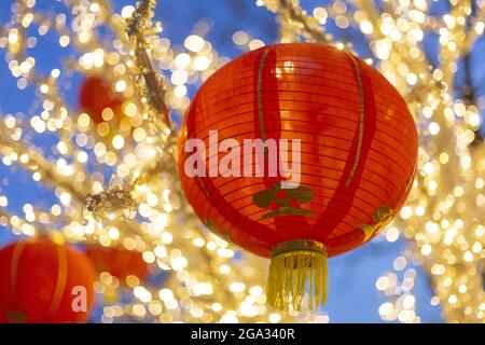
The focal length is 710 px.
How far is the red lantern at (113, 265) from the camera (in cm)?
370.3
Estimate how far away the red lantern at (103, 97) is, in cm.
344.5
